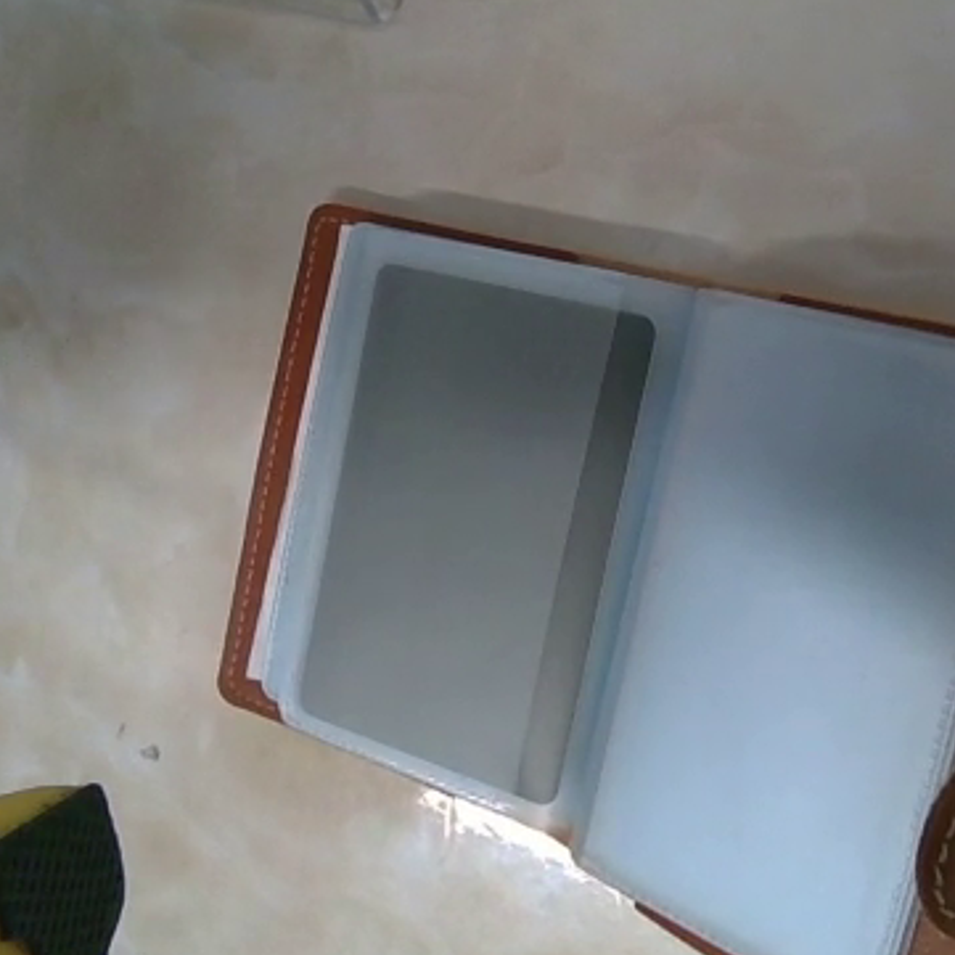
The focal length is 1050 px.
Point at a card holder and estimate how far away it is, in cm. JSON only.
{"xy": [808, 546], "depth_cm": 15.0}
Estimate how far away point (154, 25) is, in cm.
22.8
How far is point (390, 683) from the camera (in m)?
0.189
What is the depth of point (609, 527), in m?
0.173
